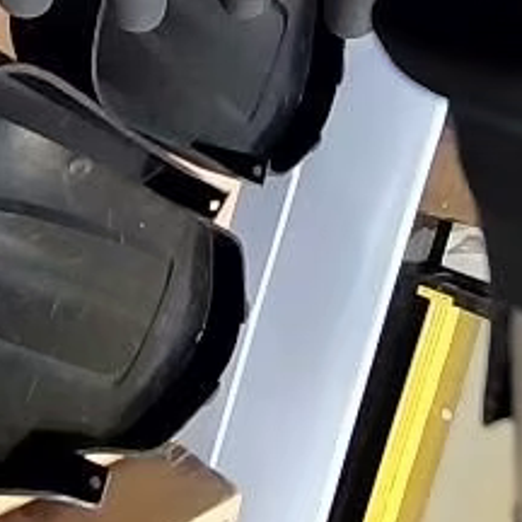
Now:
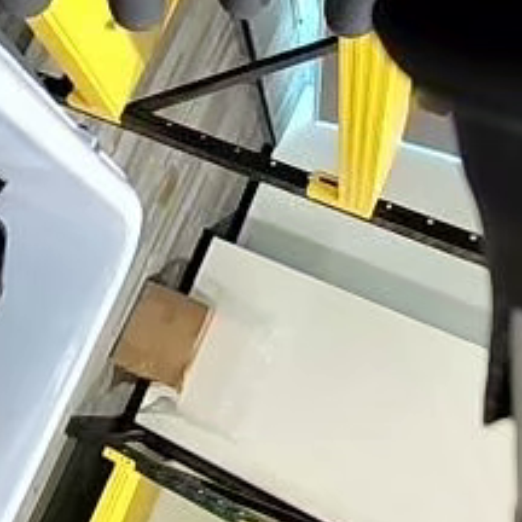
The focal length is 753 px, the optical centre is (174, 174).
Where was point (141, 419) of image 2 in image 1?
[448, 260]
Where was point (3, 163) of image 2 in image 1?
out of view
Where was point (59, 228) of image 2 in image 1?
out of view
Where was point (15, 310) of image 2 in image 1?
[366, 86]
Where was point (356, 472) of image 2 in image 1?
out of view
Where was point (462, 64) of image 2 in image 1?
on the gripper
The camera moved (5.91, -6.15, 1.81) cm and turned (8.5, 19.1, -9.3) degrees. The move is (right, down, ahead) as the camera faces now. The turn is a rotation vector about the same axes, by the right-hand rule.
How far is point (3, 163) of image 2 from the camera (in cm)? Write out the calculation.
In image 1: out of view, so can't triangulate
Depth ≈ 38.2 cm
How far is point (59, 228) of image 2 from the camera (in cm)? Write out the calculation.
In image 1: out of view, so can't triangulate
Depth ≈ 45.6 cm
